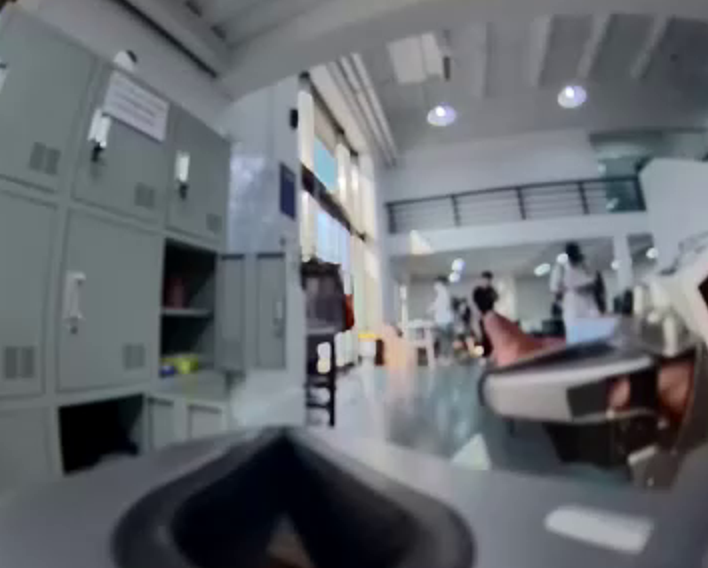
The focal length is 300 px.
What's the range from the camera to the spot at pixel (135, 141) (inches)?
~25.0 inches
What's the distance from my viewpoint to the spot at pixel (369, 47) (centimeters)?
~150.5 centimeters
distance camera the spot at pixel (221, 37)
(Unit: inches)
~57.5 inches
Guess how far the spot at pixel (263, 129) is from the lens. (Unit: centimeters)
~210.4 centimeters
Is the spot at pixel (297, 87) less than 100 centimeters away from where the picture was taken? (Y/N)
N
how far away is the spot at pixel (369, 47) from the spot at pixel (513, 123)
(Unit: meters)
~6.415 meters
